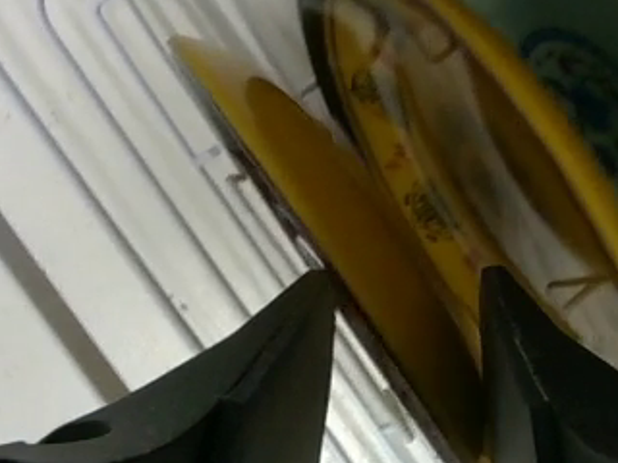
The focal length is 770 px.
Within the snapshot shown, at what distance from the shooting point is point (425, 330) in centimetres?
12.9

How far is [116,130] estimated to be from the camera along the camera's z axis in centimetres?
28.3

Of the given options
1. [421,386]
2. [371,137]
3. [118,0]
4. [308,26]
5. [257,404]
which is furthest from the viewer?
[118,0]

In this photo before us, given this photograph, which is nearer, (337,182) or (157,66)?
(337,182)

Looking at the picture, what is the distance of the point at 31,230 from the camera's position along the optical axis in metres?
0.297

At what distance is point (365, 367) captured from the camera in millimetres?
282

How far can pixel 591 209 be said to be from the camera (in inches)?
4.83

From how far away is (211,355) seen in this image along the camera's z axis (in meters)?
0.104

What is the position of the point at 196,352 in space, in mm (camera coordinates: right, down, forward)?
(-40, 44, 294)

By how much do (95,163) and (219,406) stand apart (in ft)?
0.715

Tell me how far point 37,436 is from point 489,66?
0.823ft

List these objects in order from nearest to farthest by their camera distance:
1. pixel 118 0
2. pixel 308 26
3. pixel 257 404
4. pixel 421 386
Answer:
1. pixel 257 404
2. pixel 421 386
3. pixel 308 26
4. pixel 118 0

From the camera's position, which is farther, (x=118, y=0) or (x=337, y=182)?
(x=118, y=0)

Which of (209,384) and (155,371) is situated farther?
(155,371)

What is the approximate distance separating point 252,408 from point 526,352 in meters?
0.035

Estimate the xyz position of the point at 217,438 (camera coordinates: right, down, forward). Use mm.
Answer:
(-8, 20, 76)

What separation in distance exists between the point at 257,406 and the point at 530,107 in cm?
6.7

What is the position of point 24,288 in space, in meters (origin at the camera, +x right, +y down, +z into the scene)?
(-0.103, 0.020, 0.301)

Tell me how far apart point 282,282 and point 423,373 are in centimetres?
16.1

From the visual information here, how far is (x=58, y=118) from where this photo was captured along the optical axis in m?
0.288

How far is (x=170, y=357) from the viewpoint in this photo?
0.296m

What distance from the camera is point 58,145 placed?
0.289 m

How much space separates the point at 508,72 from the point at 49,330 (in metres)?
0.228
